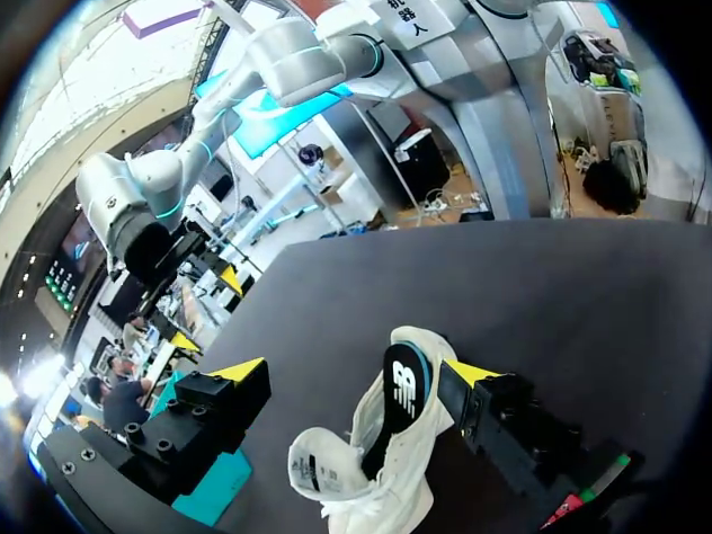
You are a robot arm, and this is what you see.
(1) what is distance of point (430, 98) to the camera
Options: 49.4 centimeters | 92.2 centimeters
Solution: 49.4 centimeters
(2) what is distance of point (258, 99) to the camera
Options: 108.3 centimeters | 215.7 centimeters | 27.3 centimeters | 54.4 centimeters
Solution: 108.3 centimeters
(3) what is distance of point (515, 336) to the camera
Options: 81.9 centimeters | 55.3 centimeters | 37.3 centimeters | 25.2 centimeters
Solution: 25.2 centimeters
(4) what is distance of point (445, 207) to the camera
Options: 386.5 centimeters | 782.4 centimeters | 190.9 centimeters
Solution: 190.9 centimeters
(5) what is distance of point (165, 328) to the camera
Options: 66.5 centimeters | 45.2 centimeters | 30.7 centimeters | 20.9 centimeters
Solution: 20.9 centimeters
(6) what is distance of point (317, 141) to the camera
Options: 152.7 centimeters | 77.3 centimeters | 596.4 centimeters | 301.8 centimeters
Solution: 301.8 centimeters
